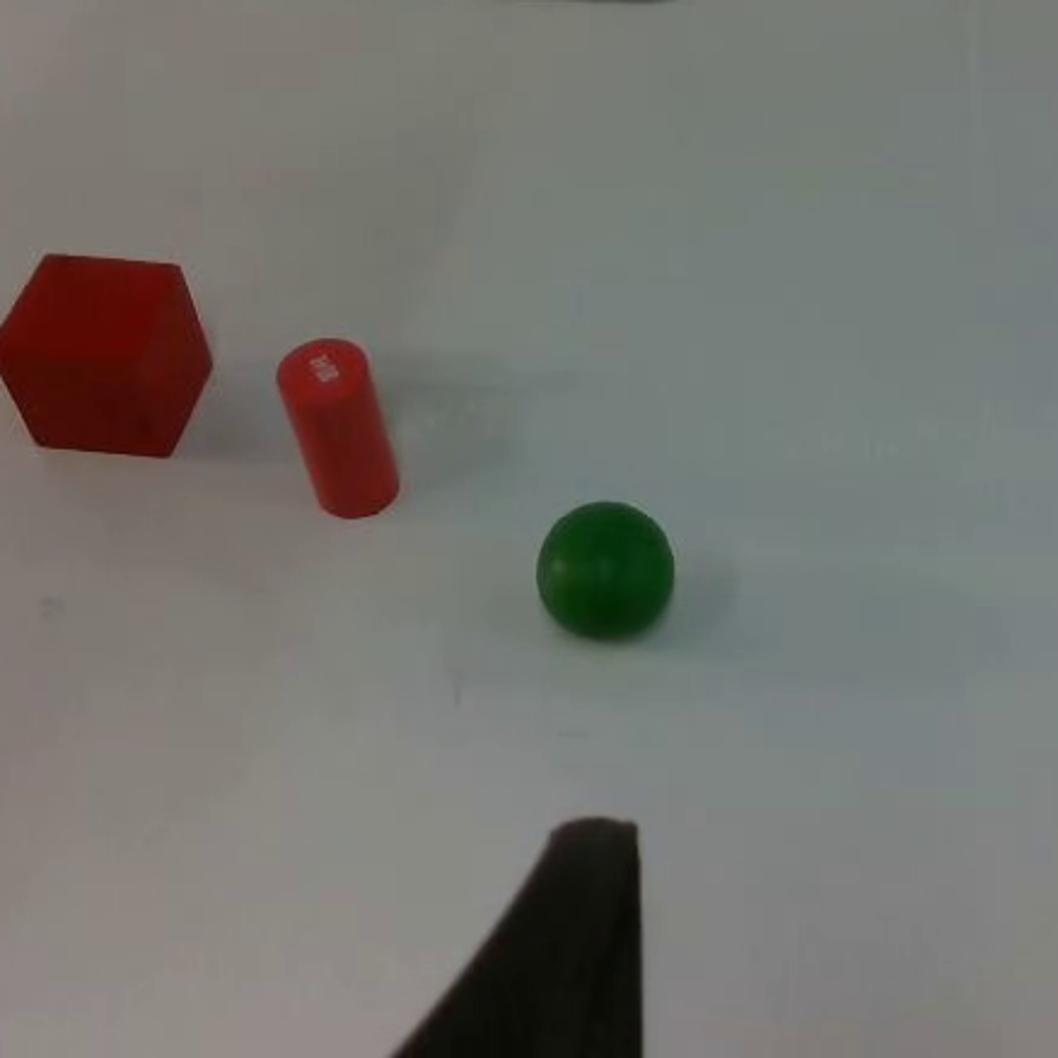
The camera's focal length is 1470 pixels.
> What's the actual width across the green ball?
~4.3 cm.
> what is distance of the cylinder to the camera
~47.1 cm.
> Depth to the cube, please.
~48.9 cm.
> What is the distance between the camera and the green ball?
~44.8 cm.
